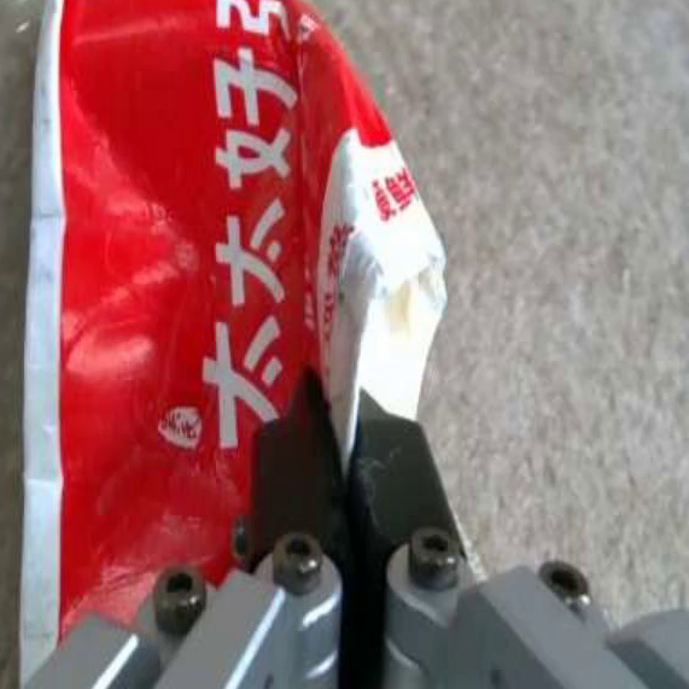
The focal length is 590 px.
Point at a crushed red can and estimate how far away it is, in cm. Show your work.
Position in the image: (235, 238)
Endpoints: (27, 328), (430, 342)
Apparent span = √((430 − 27)² + (342 − 328)²) = 403 px
Real span ≈ 8.9 cm
Distance = focal length × real span ÷ apparent span = 590 × 8.9 ÷ 403 = 13.0 cm
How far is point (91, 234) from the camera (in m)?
0.132
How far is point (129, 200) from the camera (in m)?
0.136
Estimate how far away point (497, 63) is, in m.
0.215
